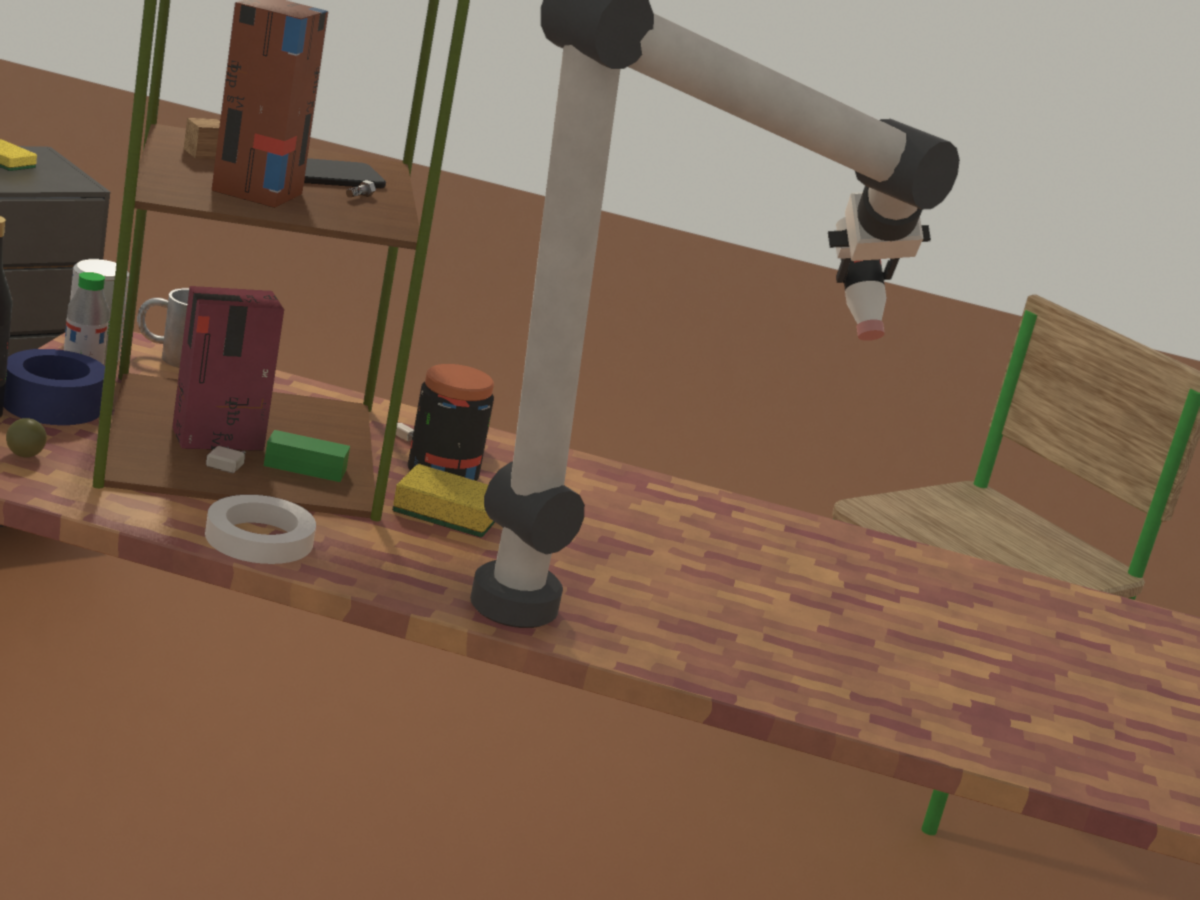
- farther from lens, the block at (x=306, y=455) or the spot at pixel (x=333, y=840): the spot at pixel (x=333, y=840)
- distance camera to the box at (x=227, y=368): 7.0 ft
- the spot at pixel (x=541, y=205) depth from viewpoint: 22.0 ft
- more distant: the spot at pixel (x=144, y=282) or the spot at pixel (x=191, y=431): the spot at pixel (x=144, y=282)
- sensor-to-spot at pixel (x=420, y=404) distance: 7.2 ft
